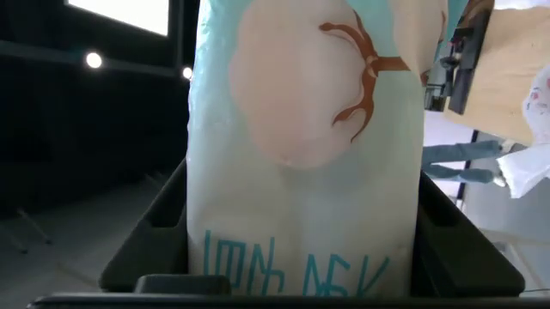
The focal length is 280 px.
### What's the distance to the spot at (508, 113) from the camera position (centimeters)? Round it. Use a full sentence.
Measured from the camera, the spot at (508, 113) is 64 cm away.

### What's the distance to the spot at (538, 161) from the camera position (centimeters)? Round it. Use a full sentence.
Measured from the camera, the spot at (538, 161) is 29 cm away.

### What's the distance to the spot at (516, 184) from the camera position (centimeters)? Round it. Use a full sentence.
Measured from the camera, the spot at (516, 184) is 31 cm away.

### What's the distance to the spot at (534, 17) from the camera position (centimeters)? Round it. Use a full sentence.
Measured from the camera, the spot at (534, 17) is 63 cm away.

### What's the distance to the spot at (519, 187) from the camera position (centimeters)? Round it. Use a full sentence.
Measured from the camera, the spot at (519, 187) is 31 cm away.

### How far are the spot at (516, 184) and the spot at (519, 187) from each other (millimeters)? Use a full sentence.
Measured point to point, the spot at (516, 184) and the spot at (519, 187) are 4 mm apart.

